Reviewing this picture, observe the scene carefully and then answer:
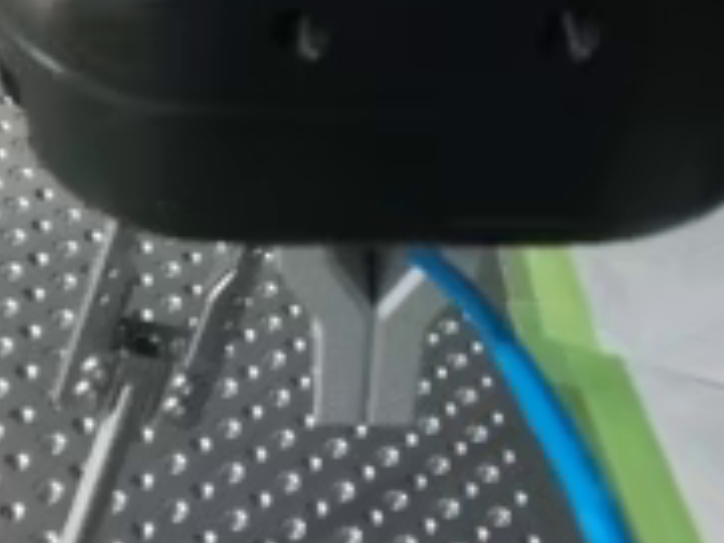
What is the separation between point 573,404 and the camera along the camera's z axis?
500mm

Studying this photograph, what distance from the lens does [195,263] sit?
0.48 meters

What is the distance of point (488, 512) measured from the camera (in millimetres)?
436

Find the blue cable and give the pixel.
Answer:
(593, 520)

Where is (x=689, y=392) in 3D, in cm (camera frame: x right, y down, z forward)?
(14.2, 5.3, 54.0)

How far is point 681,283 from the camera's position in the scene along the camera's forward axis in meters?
0.62

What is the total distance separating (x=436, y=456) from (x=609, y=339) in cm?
13.5

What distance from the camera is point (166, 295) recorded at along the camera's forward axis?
46.0 centimetres

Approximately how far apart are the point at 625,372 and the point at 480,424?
9.4cm

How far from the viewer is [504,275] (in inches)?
21.87

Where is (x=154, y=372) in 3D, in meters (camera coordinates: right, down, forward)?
(-0.043, 0.021, 0.252)

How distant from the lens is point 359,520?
406 millimetres

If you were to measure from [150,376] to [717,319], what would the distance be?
16.31 inches

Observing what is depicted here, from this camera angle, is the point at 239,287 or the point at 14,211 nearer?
the point at 239,287

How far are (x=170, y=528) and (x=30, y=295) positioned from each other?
0.366 feet

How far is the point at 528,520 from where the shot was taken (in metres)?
0.44
